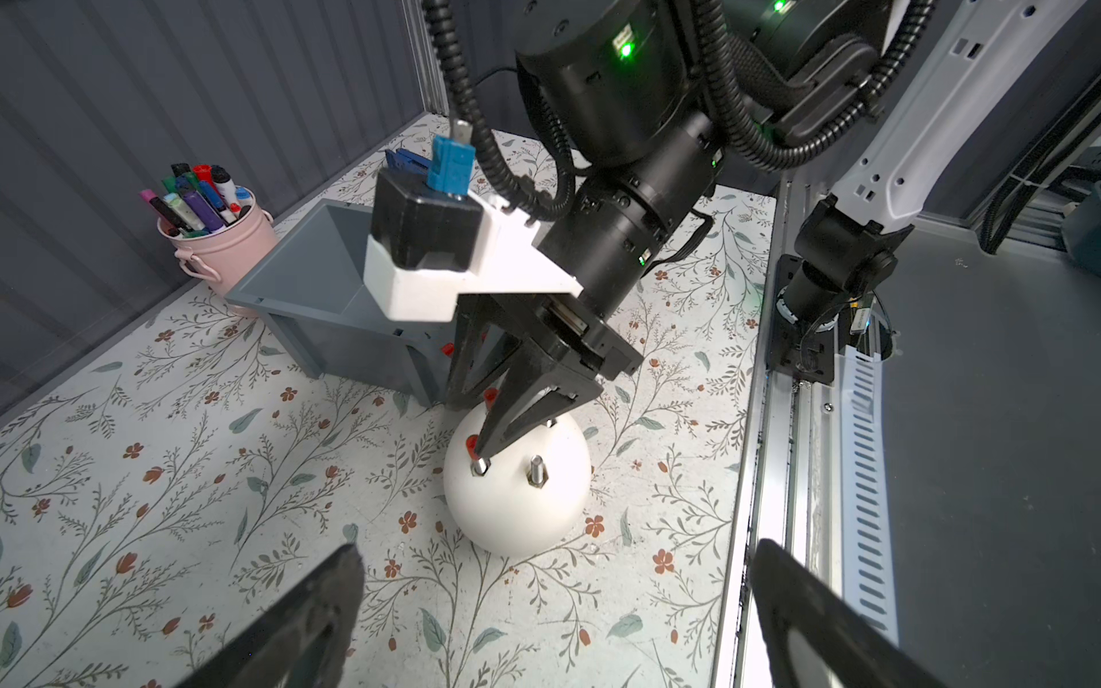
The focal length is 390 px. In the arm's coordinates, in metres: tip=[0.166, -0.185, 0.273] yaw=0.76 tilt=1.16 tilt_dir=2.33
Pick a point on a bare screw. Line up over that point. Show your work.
Bare screw: at (537, 474)
Spot straight below the gripper: (551, 645)
Error right in the picture: about -0.008 m
Error up in the picture: about 0.078 m
Picture right, in the arm's axes = (cos(yaw), sin(yaw)) = (cos(0.76), sin(0.76)) = (0.725, 0.689)
Picture up, in the arm's axes = (-sin(yaw), cos(yaw)) = (-0.689, 0.725)
Move = error right * picture right + error up * picture up = -0.008 * (0.725, 0.689) + 0.078 * (-0.689, 0.725) = (-0.060, 0.051) m
Goal = tip + move = (0.166, -0.185) + (-0.060, 0.051) = (0.106, -0.134) m
Length of the move = sqrt((-0.060)^2 + 0.051^2) = 0.079 m
Lined up before moving (within 0.02 m)? 0.079 >= 0.02, so no
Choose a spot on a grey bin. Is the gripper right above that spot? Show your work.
Grey bin: at (304, 288)
Spot straight below the gripper: (551, 645)
Error right in the picture: about -0.270 m
Error up in the picture: about 0.292 m
Picture right, in the arm's axes = (cos(yaw), sin(yaw)) = (cos(0.76), sin(0.76)) = (0.725, 0.689)
Picture up, in the arm's axes = (-sin(yaw), cos(yaw)) = (-0.689, 0.725)
Move = error right * picture right + error up * picture up = -0.270 * (0.725, 0.689) + 0.292 * (-0.689, 0.725) = (-0.397, 0.026) m
Goal = tip + move = (0.166, -0.185) + (-0.397, 0.026) = (-0.231, -0.159) m
Length of the move = sqrt((-0.397)^2 + 0.026^2) = 0.398 m
Lined up (within 0.02 m)? 0.398 >= 0.02, so no
